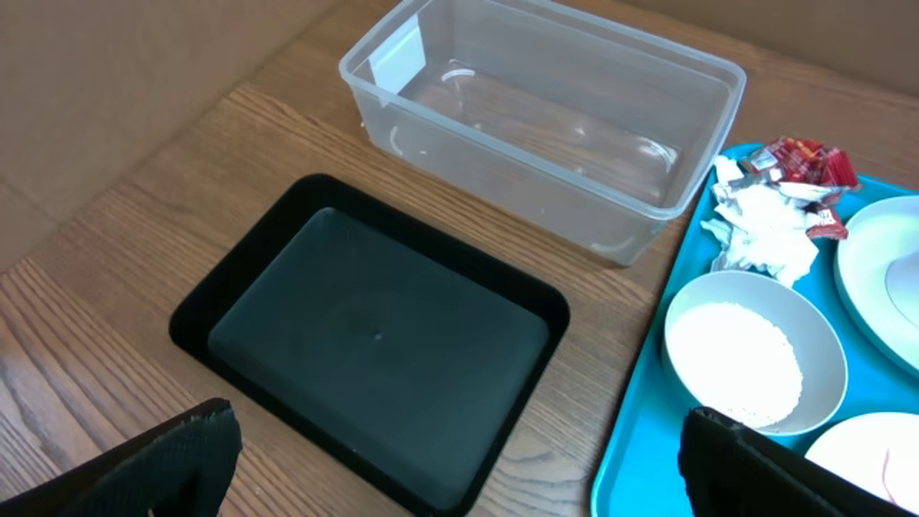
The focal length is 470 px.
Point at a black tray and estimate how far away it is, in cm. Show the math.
Position in the image: (381, 332)
Edges: (222, 260), (516, 417)
Span in pixels = √((516 - 222)² + (417 - 260)²) = 333 px
Physical span ≈ 27.1 cm
Distance from the camera = focal length · physical span / span in pixels = 470 · 27.1 / 333 = 38.2 cm
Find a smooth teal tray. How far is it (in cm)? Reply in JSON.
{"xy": [639, 488], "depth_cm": 32.6}
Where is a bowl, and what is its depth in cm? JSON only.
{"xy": [741, 287], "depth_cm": 36.1}
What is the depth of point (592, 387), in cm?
36.4
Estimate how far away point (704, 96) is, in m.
0.42
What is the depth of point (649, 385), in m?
0.36
